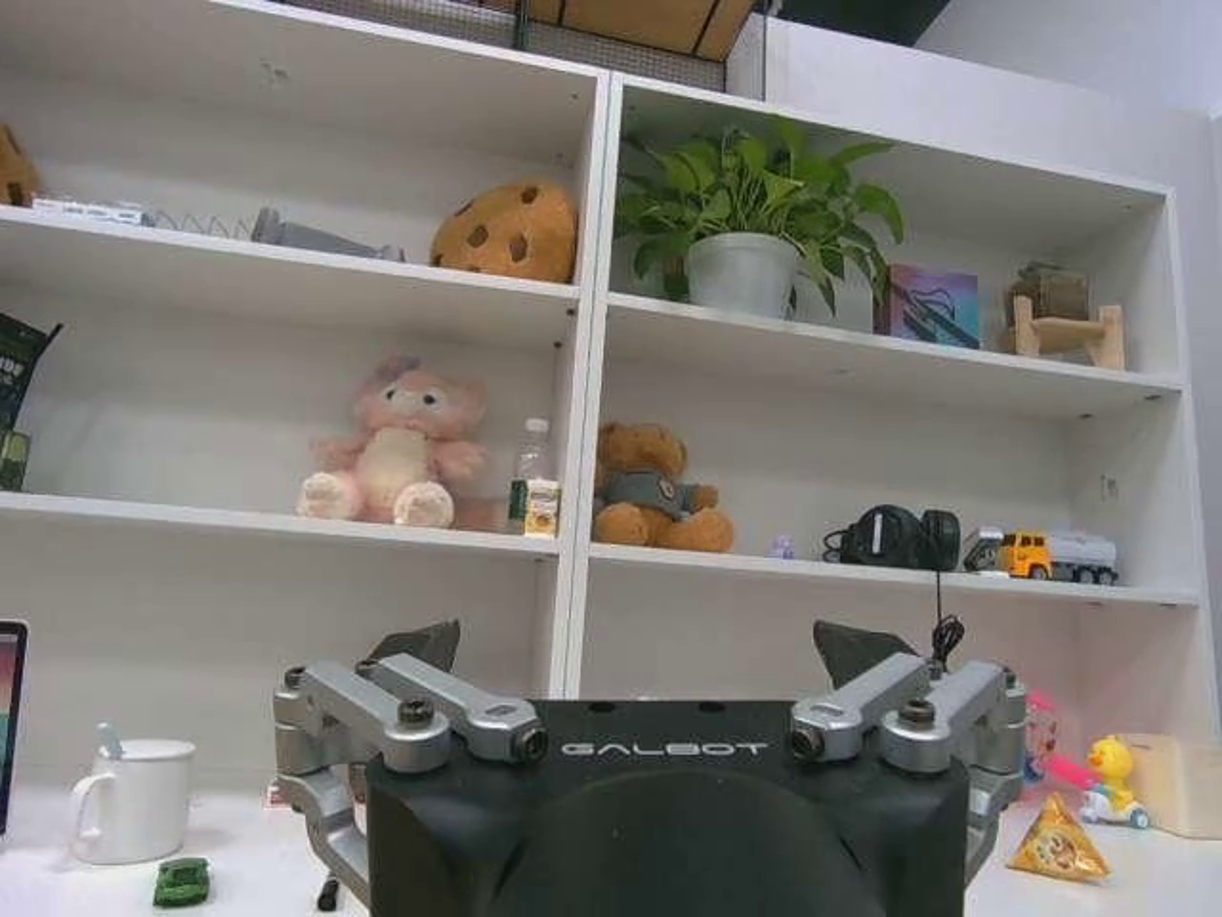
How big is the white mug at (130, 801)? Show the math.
True span ≈ 10.8 cm
Edges: (128, 862), (134, 740)
Span in pixels = sqrt((134 - 128)^2 + (862 - 740)^2) = 122 px
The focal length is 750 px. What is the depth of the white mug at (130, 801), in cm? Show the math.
Depth = focal length * true span / span in pixels = 750 * 10.8 / 122 = 66.4 cm
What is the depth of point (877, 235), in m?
1.392
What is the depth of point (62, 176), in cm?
113.5
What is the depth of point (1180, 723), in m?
1.151
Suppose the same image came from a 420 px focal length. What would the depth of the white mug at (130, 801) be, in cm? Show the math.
Depth = focal length * true span / span in pixels = 420 * 10.8 / 122 = 37.2 cm
